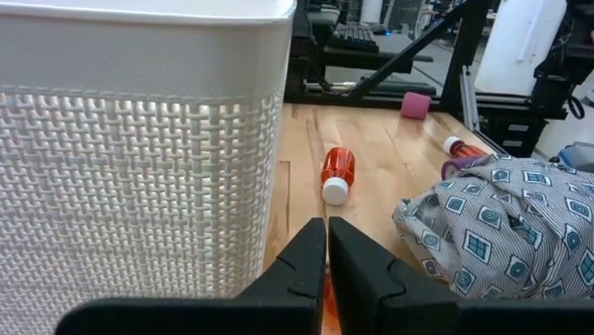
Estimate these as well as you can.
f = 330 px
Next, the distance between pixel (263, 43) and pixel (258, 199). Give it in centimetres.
6.9
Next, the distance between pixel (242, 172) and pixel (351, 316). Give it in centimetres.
7.3
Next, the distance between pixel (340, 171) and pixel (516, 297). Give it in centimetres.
22.2
